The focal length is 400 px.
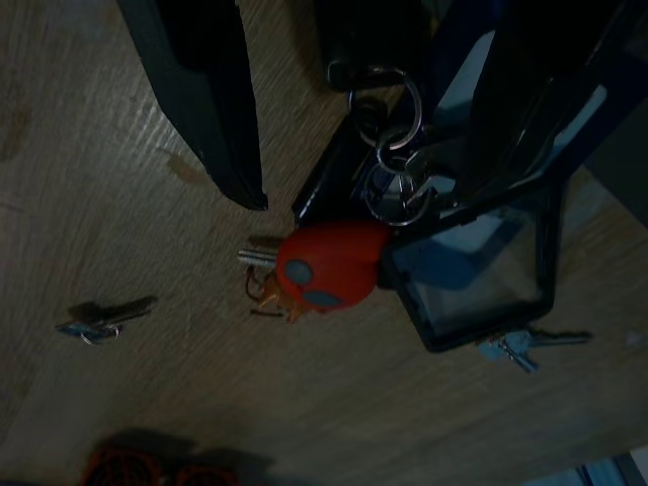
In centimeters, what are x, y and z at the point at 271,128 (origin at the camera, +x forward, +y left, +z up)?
(14.5, 1.9, 4.4)

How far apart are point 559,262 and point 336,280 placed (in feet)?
0.37

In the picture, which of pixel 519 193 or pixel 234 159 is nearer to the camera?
pixel 234 159

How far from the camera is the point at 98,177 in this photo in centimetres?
16.0

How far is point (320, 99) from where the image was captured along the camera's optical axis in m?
0.14

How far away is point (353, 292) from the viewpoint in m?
0.16

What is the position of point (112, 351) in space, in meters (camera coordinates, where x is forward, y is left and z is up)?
(0.246, 0.130, -0.063)

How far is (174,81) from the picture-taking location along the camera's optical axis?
66 mm

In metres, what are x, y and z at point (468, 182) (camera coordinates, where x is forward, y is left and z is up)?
(0.101, -0.037, 0.017)

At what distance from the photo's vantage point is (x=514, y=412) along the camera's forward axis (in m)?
0.30

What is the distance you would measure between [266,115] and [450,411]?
0.26 meters

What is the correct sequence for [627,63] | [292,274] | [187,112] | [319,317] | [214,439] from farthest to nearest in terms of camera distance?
1. [214,439]
2. [319,317]
3. [292,274]
4. [627,63]
5. [187,112]

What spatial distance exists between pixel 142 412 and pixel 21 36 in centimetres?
26.4

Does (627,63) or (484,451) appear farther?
(484,451)

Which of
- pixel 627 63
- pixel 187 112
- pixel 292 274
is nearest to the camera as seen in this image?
pixel 187 112

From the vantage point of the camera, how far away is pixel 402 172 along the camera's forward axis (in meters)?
0.14

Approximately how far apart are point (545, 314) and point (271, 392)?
0.18 m

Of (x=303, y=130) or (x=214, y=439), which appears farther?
(x=214, y=439)

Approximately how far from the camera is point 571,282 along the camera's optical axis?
20.1 cm

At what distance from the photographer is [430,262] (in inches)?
6.82

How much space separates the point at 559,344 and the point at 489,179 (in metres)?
0.19

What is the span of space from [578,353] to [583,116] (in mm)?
171

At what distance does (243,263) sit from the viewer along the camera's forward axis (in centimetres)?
19.3
